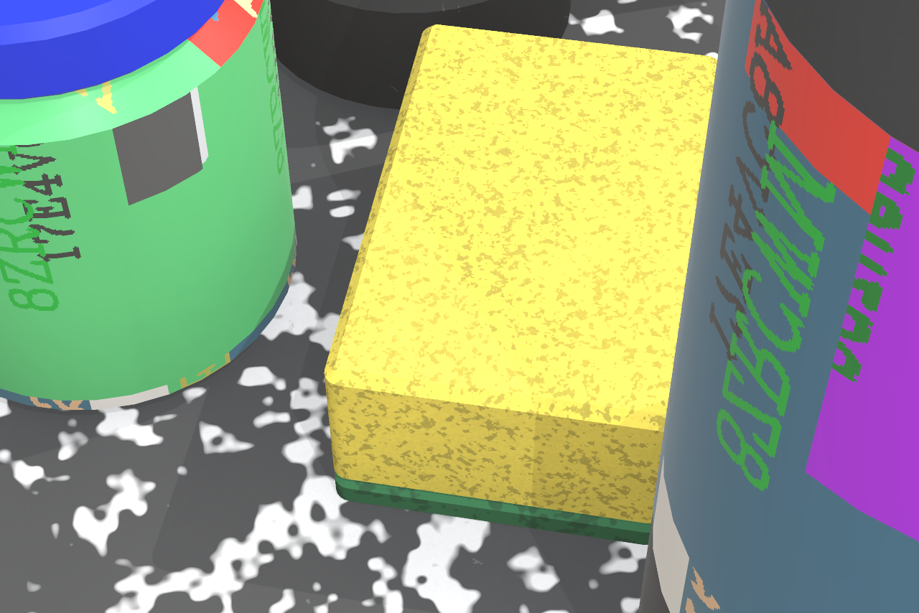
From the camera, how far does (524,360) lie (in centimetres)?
29.5

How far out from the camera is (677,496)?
24.3 centimetres

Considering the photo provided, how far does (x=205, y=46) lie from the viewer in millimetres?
285

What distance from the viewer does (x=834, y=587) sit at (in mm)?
213

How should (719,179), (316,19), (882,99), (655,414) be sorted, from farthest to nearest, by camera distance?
1. (316,19)
2. (655,414)
3. (719,179)
4. (882,99)

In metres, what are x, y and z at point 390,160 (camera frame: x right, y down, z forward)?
(-0.013, -0.027, 0.326)

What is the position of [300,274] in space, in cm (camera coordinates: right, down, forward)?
(-3.2, -0.6, 35.7)

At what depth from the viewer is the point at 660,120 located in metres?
0.332

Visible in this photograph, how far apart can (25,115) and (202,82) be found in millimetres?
29

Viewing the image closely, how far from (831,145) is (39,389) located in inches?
7.62

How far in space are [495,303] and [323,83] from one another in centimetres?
10.1

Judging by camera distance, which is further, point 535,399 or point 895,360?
point 535,399

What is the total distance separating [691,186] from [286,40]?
0.355 ft

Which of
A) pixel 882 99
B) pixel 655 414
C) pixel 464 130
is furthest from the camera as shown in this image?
pixel 464 130

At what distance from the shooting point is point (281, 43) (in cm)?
38.7

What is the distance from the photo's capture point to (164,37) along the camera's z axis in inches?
10.85

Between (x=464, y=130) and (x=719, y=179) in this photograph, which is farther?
(x=464, y=130)

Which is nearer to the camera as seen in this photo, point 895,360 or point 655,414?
point 895,360

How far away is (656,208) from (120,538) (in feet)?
0.372

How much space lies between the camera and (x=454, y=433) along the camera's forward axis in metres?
0.298

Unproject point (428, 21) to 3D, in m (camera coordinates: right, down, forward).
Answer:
(-0.006, -0.059, 0.364)

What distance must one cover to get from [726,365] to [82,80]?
4.62 inches

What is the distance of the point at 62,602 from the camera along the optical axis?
0.308 metres
